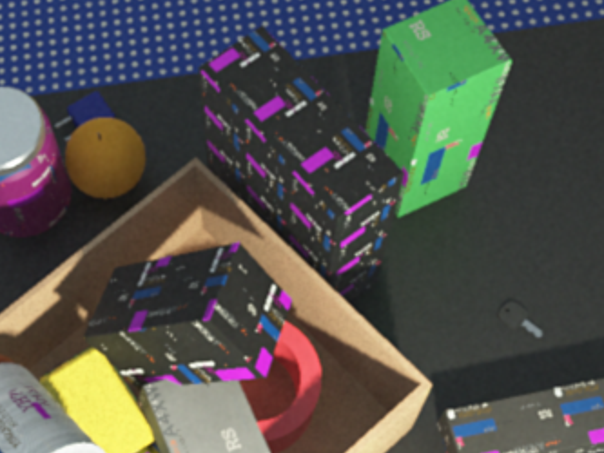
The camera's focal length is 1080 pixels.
Operator: How far do you reckon the box at <204, 430> is from the jar at <20, 444> in cm? Roughly is fine. Return JSON.
Robot: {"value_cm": 15}
Operator: How far do you reckon the spot at pixel <214, 350> is from the spot at pixel <98, 314> in cm? Roughly is fine. Return JSON.
Robot: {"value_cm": 11}
Operator: How far do you reckon the spot at pixel <193, 209> is from the spot at pixel <98, 57> in cm? Roughly is fine. Return JSON.
Robot: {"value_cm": 118}
Operator: How far do you reckon the spot at pixel <178, 414> is from the spot at pixel <282, 446> in cm? Roughly is fine. Return JSON.
Robot: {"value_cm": 11}
